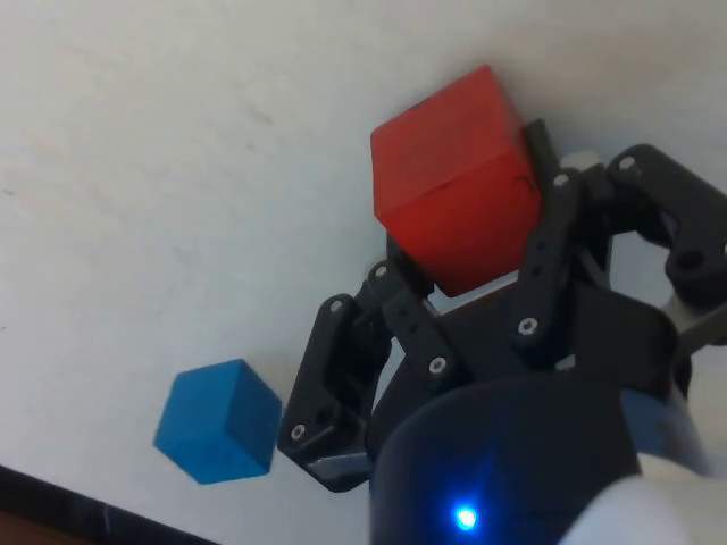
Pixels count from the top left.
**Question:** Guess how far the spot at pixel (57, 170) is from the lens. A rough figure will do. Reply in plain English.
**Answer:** I'd say 13 inches.

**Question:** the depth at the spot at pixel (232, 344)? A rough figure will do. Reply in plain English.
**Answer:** The spot at pixel (232, 344) sits about 16 inches away.

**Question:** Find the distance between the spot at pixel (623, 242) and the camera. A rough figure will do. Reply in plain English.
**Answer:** 13 inches, roughly.

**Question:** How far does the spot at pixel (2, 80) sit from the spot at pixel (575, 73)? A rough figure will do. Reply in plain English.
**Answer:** About 9 inches.

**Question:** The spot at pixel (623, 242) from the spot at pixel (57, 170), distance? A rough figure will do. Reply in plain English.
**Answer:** It comes to 10 inches.

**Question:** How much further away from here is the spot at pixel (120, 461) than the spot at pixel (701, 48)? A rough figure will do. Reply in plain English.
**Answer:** About 10 inches further away.

